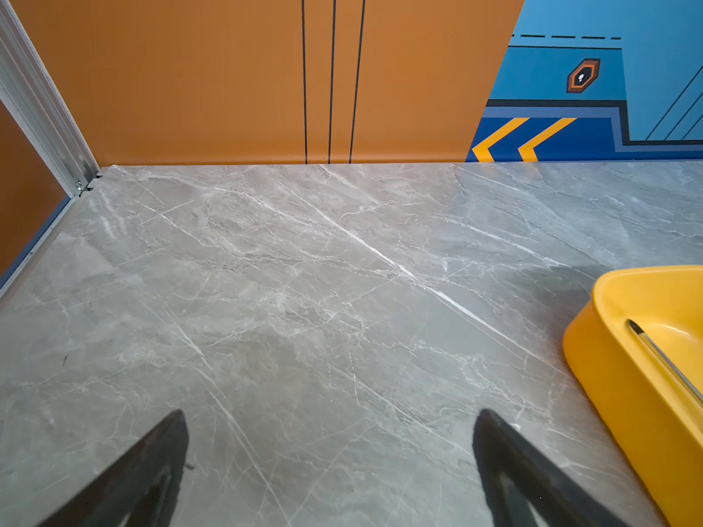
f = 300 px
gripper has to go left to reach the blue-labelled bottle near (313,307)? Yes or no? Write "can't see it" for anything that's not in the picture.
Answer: can't see it
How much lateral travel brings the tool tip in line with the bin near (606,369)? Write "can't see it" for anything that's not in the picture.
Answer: 0.20 m to the right
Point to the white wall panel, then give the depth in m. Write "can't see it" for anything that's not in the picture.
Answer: can't see it
